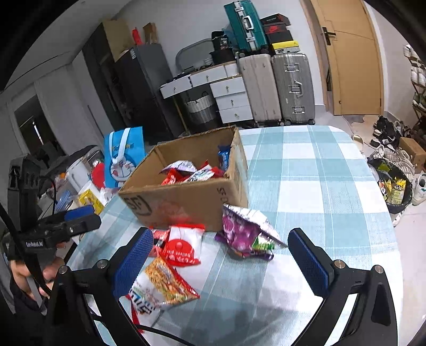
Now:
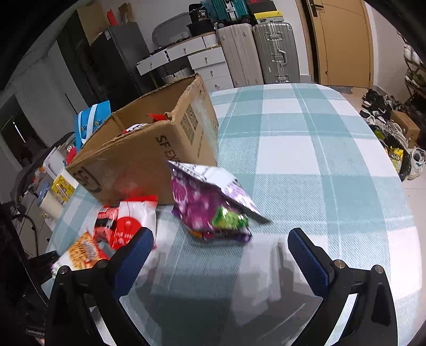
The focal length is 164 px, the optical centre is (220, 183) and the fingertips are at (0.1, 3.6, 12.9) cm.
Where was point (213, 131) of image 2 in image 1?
[245, 174]
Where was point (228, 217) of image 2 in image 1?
[262, 243]
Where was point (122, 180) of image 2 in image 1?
[176, 211]
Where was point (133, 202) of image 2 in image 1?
[184, 228]
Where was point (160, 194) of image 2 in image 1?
[207, 224]
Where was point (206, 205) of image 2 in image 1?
[248, 235]
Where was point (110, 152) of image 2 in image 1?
[172, 191]
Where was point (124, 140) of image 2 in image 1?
[189, 186]
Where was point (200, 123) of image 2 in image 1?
[240, 173]
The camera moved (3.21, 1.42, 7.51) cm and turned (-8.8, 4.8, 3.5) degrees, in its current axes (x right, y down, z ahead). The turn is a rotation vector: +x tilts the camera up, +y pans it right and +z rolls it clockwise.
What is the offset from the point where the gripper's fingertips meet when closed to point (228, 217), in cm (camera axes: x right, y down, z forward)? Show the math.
Same point in image 1: (262, 243)
Lens distortion: too large to triangulate
Estimated depth ~ 12.2 cm
Right of the camera = (x - centre x) * depth / focal length = (228 - 220) * 12.2 / 164 = 0.6 cm
Down from the camera = (y - centre y) * depth / focal length = (217 - 183) * 12.2 / 164 = 2.5 cm
From the fingertips = (right, down, depth) - fingertips = (0.6, 2.5, 12.2) - (0.1, 3.6, 12.9) = (0.5, -1.1, -0.7) cm
Between the fingers? maybe
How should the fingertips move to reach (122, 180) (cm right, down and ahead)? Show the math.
Same point in image 1: (176, 211)
Lens distortion: too large to triangulate
Estimated depth ~ 17.6 cm
Right of the camera ~ -12.2 cm
Down from the camera ~ -0.3 cm
From the fingertips = (right, down, depth) - fingertips = (-12.2, -0.3, 17.6) - (0.1, 3.6, 12.9) = (-12.3, -3.9, 4.7) cm
Between the fingers? no
